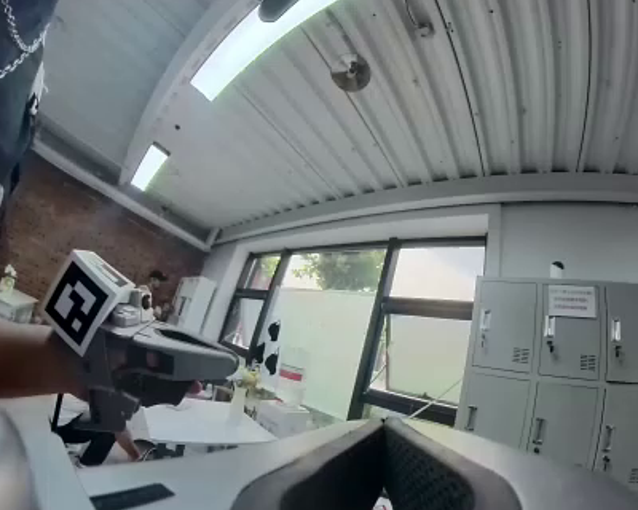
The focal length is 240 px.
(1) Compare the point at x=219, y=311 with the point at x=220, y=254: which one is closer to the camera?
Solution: The nearer to the camera, of the point at x=219, y=311 and the point at x=220, y=254, is the point at x=219, y=311.
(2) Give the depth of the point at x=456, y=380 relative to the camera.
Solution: From the viewpoint of this photo, the point at x=456, y=380 is 1.45 meters away.
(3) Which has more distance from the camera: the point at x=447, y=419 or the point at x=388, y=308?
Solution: Comparing the point at x=388, y=308 with the point at x=447, y=419, the object at greater depth is the point at x=388, y=308.
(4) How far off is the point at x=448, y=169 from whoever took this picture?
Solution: Measured from the camera, the point at x=448, y=169 is 1.79 meters away.
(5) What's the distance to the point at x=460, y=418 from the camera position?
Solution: The camera is separated from the point at x=460, y=418 by 0.75 meters.
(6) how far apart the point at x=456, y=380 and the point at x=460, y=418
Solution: The distance separating the point at x=456, y=380 and the point at x=460, y=418 is roughly 0.86 meters.
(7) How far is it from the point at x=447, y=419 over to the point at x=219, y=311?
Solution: As the crow flies, the point at x=447, y=419 to the point at x=219, y=311 is 3.52 meters.
